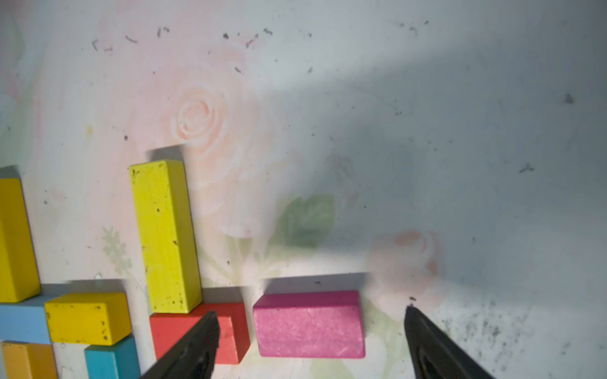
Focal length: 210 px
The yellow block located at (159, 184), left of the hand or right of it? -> Left
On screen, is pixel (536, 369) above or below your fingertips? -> Below
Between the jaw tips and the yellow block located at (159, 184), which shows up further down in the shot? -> The jaw tips
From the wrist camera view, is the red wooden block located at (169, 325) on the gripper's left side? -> Yes
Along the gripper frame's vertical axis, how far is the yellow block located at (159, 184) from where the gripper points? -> 0.035 m up
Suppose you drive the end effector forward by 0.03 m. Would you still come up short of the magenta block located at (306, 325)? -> No
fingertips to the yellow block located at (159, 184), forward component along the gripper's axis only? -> 0.055 m
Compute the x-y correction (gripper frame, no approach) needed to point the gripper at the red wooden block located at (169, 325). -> 0.087 m left, 0.043 m down
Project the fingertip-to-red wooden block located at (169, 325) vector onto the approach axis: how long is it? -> 0.023 m
